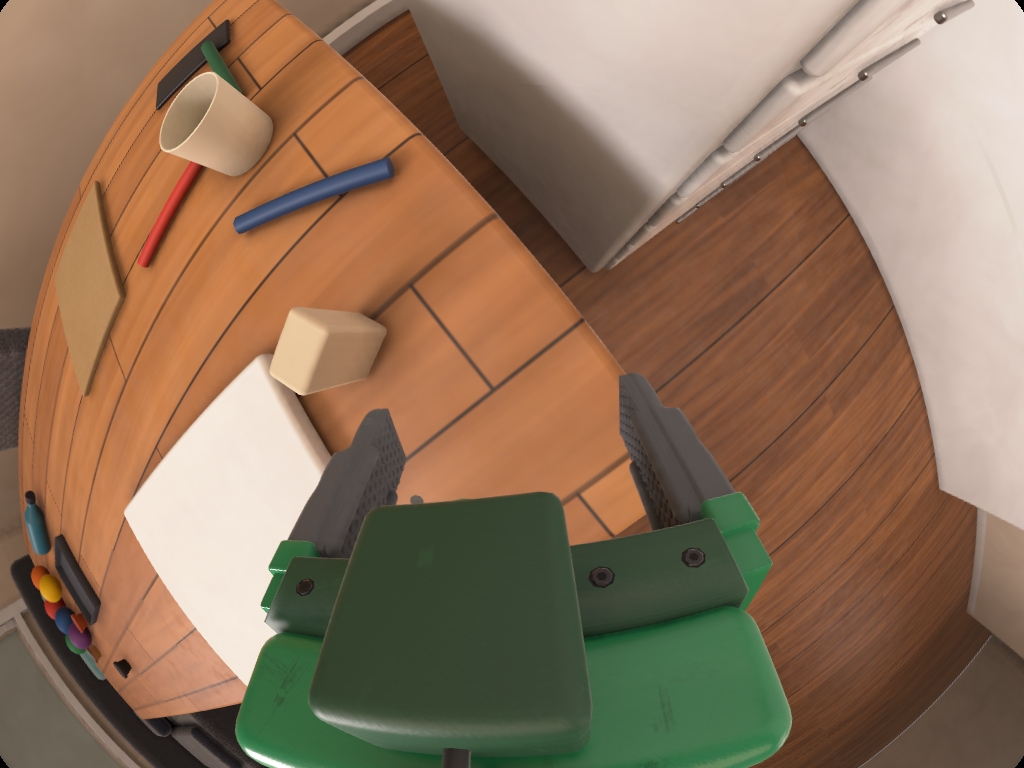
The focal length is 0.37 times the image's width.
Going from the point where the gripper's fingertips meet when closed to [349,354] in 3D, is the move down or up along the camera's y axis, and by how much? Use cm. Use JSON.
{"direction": "up", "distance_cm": 3.2}

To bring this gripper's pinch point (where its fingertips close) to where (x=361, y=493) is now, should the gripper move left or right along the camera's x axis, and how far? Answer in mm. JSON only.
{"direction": "left", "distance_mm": 45}

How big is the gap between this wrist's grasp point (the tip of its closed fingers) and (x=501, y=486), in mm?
111

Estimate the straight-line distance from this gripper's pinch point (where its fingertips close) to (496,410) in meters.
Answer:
0.090

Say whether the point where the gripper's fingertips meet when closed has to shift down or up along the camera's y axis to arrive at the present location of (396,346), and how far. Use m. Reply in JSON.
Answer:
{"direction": "up", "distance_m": 0.040}

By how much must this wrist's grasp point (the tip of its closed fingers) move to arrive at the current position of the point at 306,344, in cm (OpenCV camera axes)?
(-9.8, -3.5, 1.1)

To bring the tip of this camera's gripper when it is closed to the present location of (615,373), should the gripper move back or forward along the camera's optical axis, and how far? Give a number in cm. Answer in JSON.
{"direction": "forward", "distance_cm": 8.2}

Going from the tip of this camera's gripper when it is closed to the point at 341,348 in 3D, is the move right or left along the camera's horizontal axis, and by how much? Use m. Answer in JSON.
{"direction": "left", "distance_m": 0.089}

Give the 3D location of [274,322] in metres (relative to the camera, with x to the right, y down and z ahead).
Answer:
(-0.182, -0.047, 0.252)

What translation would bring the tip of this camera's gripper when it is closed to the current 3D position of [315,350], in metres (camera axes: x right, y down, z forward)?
(-0.093, -0.031, 0.011)

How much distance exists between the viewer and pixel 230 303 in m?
0.253

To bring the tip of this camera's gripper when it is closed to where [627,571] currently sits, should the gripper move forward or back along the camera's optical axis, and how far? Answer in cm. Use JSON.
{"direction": "back", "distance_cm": 9.6}

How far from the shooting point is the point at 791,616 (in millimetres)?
1071

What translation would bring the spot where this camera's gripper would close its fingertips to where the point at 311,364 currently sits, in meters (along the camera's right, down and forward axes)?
(-0.096, -0.025, 0.012)

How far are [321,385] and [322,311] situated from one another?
0.041 meters

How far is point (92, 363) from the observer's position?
26.7 centimetres

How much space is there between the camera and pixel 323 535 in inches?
3.62

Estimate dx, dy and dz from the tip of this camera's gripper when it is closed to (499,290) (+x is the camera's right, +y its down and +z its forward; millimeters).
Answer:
(-5, -75, 80)

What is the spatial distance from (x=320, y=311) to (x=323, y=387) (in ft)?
0.136

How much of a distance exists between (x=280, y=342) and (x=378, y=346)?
0.077 metres
